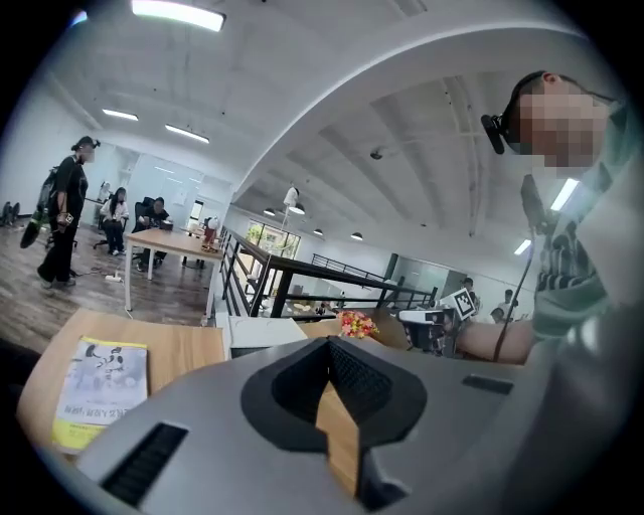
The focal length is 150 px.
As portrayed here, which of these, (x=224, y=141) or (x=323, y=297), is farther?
(x=224, y=141)

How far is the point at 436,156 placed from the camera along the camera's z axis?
2.228 meters

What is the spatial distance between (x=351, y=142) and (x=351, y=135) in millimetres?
216

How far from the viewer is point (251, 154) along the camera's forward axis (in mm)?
3930

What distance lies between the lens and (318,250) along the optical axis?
679.1 cm

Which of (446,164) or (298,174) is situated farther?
(298,174)

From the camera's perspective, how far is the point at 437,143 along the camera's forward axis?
75.56 inches

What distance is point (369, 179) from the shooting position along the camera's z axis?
12.861ft

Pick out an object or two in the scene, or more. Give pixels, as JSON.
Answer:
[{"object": "pale wooden counter", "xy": [185, 344]}]

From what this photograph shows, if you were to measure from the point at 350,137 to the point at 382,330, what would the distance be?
3596 millimetres

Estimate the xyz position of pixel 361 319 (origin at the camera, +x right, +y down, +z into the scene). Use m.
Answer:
(0.139, 0.223, 0.539)

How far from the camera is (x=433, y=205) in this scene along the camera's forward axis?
388.9cm

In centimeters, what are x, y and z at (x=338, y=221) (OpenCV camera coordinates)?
(65.5, -181.1, 695.0)

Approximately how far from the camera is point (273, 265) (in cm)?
84.2

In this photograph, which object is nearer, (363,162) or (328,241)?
(363,162)

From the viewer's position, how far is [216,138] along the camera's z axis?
10.659 ft

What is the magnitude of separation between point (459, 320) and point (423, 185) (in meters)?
4.171

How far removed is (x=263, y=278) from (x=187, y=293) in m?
1.904
